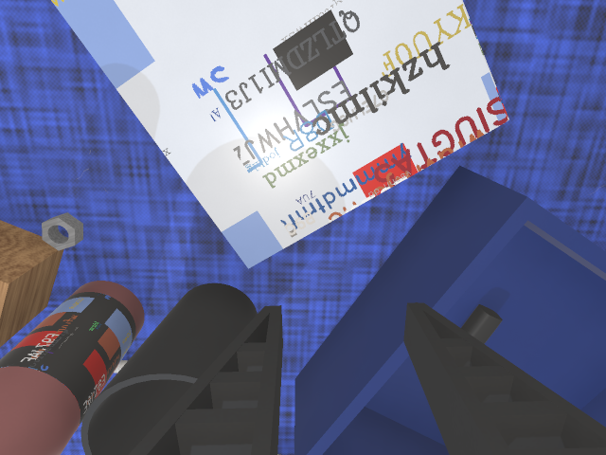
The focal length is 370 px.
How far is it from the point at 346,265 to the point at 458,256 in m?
0.083

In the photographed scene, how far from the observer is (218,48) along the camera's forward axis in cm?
17.7

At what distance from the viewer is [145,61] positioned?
0.585 feet

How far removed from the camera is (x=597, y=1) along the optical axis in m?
0.197

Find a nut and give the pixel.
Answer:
(57, 237)

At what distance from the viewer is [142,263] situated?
0.245 m

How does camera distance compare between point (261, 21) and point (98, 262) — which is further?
point (98, 262)

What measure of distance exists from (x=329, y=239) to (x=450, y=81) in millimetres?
113

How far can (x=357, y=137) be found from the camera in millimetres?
193

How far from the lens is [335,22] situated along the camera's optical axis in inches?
6.85

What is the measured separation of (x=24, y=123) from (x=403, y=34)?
21.4cm

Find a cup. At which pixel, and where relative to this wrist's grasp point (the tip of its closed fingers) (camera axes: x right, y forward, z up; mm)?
(161, 359), offset (-75, 56, -30)

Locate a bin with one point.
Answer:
(436,274)

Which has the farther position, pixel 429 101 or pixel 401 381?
pixel 401 381

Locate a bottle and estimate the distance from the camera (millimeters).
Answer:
(64,367), 182 millimeters

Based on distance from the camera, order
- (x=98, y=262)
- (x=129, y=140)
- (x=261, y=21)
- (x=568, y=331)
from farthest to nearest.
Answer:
(x=568, y=331) → (x=98, y=262) → (x=129, y=140) → (x=261, y=21)

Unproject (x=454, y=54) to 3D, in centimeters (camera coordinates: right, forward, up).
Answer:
(7.4, 18.0, 8.4)

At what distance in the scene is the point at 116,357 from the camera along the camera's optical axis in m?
0.219

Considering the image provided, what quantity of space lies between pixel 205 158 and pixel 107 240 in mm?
98

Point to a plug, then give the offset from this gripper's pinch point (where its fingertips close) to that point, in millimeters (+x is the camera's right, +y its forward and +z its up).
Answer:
[482,323], offset (108, 139, -36)

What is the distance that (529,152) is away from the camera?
0.224 meters

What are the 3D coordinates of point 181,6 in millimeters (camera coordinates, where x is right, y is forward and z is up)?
(-56, 171, 102)
